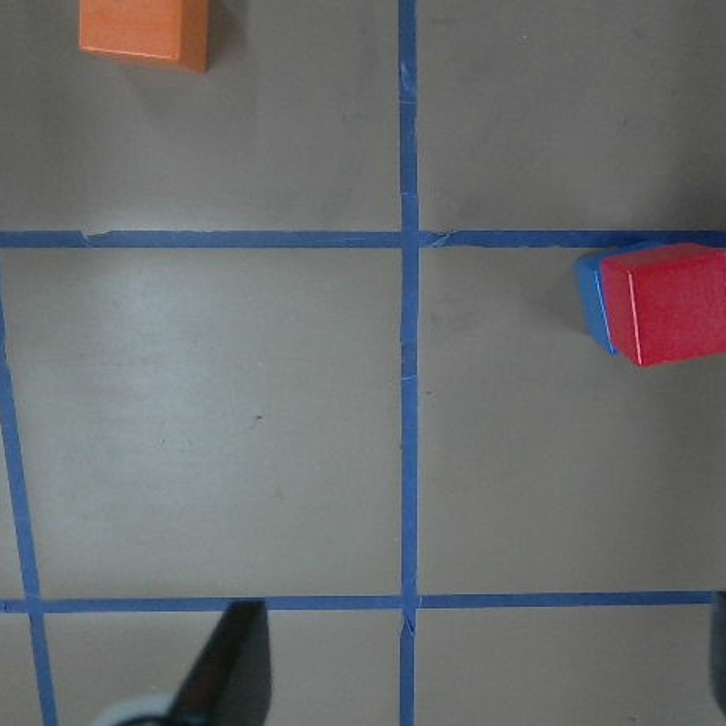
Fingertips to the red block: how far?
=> 22.5 centimeters
